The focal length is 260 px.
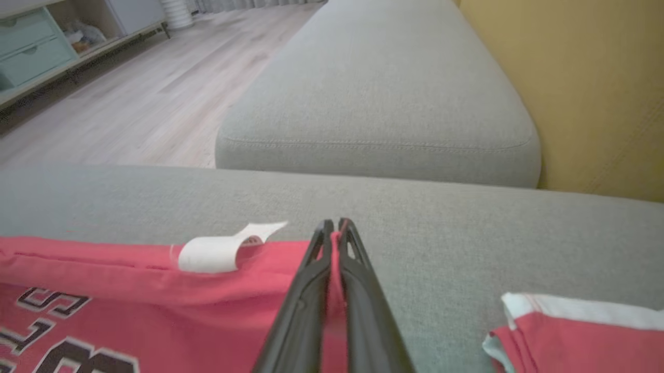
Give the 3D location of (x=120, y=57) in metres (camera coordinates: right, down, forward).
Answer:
(-1.805, -1.276, 2.094)

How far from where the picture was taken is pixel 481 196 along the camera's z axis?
0.260m

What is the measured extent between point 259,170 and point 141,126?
1.166 meters

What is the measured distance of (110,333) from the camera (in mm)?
169

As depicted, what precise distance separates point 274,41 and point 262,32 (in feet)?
1.038

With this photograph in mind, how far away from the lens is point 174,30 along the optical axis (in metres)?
2.535

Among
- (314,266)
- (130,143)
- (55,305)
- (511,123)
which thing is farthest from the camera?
(130,143)

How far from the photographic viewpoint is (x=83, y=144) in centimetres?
115.9

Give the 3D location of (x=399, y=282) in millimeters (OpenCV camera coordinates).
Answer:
(49, 54, 185)

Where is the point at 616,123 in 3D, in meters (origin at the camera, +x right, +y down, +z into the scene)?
(0.338, -0.100, 0.287)

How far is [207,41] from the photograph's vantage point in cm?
212.6

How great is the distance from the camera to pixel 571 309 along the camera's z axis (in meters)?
0.131

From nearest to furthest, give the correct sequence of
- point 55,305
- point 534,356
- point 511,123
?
point 534,356 → point 55,305 → point 511,123

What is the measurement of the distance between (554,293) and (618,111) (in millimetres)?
274

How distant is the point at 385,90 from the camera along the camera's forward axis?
16.96 inches

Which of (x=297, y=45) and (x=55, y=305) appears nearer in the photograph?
(x=55, y=305)

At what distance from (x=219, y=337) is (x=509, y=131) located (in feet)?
1.439

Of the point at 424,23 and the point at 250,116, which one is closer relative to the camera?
the point at 250,116

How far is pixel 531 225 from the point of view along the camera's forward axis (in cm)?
22.2

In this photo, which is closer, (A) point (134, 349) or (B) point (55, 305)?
(A) point (134, 349)

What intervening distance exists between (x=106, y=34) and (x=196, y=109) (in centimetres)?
155.1

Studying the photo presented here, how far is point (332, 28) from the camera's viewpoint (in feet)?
2.319

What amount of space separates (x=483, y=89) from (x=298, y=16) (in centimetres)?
265.2
